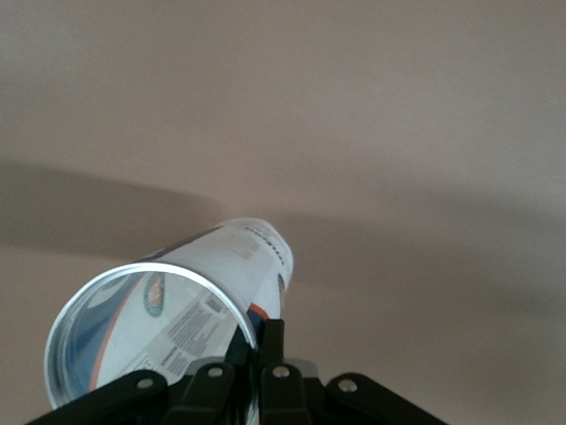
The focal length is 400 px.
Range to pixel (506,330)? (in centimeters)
55.1
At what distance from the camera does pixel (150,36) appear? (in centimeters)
35.3
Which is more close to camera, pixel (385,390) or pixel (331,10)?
pixel (385,390)
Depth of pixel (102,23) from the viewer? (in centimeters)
34.2
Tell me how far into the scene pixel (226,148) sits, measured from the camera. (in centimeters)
39.7
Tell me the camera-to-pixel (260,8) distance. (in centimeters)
36.7
